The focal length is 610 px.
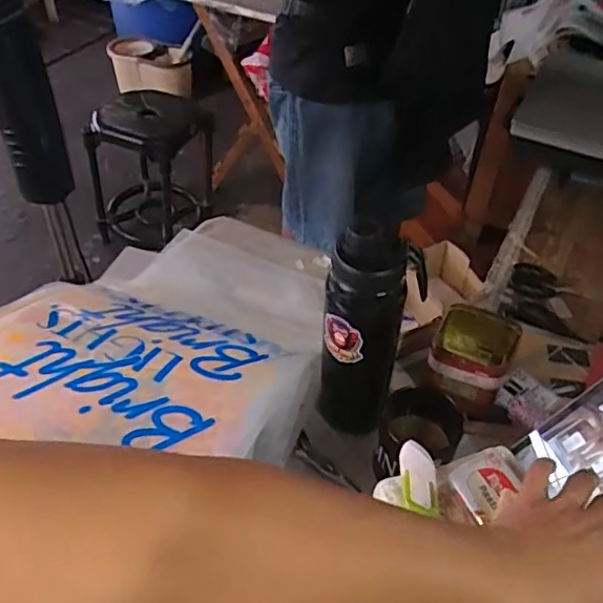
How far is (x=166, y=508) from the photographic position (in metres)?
0.296

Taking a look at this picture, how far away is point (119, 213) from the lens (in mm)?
2106

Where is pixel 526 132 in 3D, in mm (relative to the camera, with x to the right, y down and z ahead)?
(407, -304, 1093)

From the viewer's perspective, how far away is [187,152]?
2.008 meters

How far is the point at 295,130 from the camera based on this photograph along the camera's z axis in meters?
1.276

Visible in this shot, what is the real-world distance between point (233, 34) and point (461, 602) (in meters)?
1.517

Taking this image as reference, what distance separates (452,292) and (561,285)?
215 millimetres

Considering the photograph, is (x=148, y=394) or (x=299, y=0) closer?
(x=148, y=394)

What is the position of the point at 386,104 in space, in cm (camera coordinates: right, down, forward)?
(17.7, -41.3, 126.9)

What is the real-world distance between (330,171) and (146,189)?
0.934 m

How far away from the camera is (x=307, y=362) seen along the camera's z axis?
0.645 m

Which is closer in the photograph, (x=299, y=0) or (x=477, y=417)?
(x=477, y=417)

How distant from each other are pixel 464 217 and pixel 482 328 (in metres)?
1.422

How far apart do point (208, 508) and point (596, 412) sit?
377mm

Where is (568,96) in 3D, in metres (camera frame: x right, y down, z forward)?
(0.540, -0.415, 1.224)

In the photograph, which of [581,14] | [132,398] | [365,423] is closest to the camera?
[132,398]

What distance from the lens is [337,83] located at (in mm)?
1183

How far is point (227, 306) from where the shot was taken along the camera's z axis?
0.838 metres

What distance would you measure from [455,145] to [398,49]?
135.7 centimetres

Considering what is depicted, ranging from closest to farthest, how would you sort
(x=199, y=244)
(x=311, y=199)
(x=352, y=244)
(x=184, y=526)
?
(x=184, y=526) < (x=352, y=244) < (x=199, y=244) < (x=311, y=199)

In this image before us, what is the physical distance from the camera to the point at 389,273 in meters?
0.527

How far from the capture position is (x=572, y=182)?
114.9cm

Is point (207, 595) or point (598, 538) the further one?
point (598, 538)
